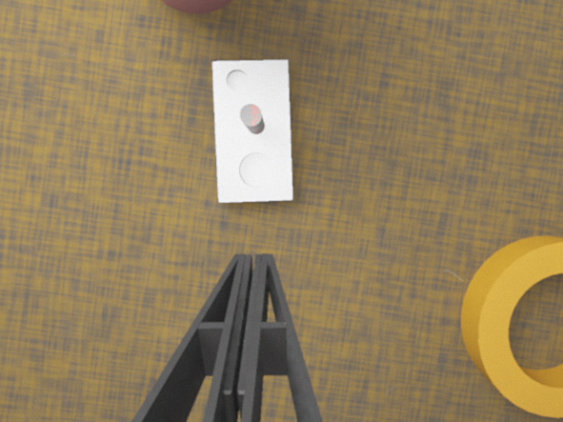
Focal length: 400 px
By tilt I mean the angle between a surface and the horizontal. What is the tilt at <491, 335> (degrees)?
0 degrees.
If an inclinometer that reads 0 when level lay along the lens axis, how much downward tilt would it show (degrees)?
84 degrees.
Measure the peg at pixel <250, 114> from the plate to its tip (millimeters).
49mm.
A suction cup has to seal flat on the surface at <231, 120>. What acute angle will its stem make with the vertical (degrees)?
0 degrees.
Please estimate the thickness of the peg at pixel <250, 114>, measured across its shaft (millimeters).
11mm.
